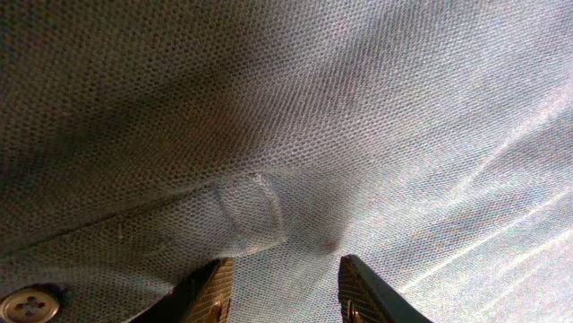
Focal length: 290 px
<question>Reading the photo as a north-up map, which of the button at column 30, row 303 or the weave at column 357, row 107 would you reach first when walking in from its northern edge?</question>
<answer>The weave.</answer>
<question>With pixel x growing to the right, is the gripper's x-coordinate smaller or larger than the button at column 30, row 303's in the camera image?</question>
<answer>Larger.</answer>
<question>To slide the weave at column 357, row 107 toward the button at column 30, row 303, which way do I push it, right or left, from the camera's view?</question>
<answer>Left.</answer>
